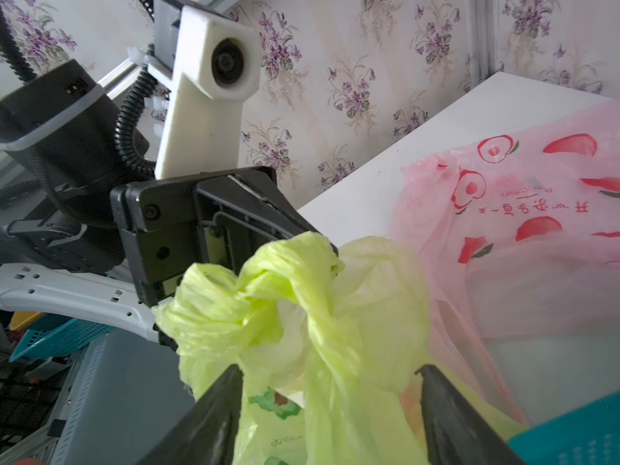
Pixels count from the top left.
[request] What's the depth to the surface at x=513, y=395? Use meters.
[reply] I'd estimate 0.261 m.
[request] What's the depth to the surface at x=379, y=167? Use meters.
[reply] I'd estimate 0.590 m.
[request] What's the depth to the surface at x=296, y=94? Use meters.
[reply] I'd estimate 0.576 m.
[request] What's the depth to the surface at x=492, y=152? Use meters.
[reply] I'd estimate 0.415 m.
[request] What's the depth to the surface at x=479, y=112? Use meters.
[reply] I'd estimate 0.530 m.
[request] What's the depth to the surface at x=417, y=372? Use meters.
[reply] I'd estimate 0.116 m.
